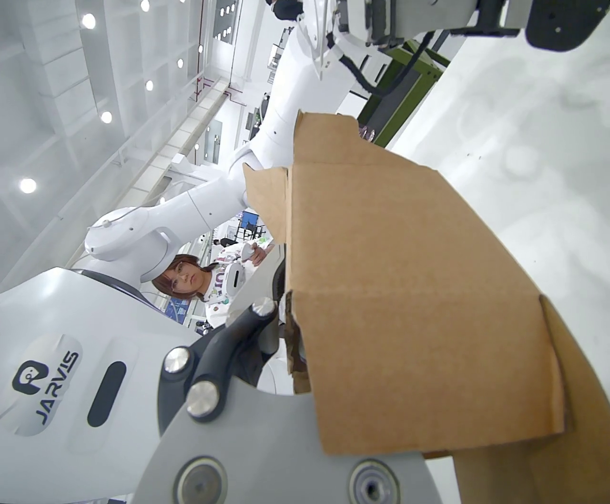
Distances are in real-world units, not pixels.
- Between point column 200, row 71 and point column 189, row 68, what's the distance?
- It's about 36.7 centimeters.
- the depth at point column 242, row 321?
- 7.7 centimeters from the camera.
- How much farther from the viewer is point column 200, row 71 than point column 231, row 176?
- by 572.6 centimeters
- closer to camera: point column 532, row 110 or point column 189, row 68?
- Pretty sure it's point column 532, row 110.
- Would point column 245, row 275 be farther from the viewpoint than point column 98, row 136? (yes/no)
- no
